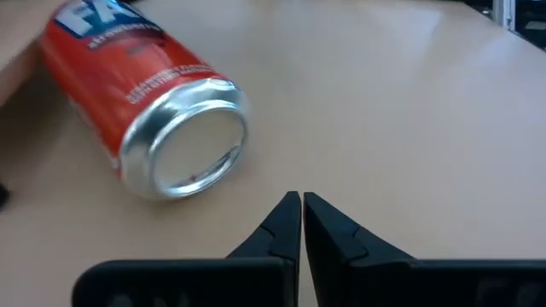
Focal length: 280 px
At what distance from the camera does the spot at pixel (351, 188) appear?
17.2 cm
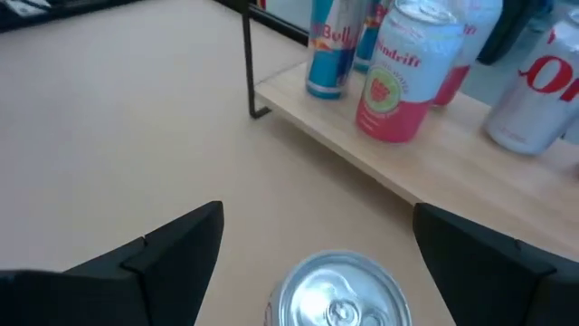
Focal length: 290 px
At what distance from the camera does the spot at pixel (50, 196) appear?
27.3 cm
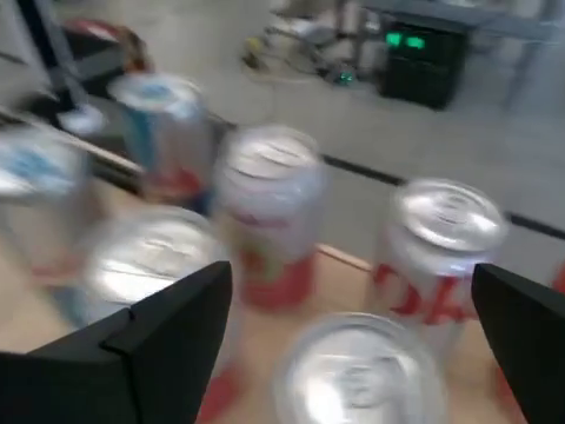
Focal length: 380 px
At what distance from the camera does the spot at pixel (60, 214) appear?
20.3 cm
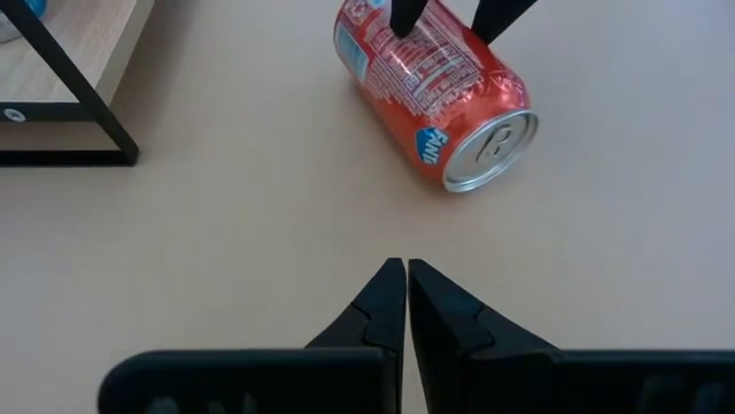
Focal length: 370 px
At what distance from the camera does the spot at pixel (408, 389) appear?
16.6 cm
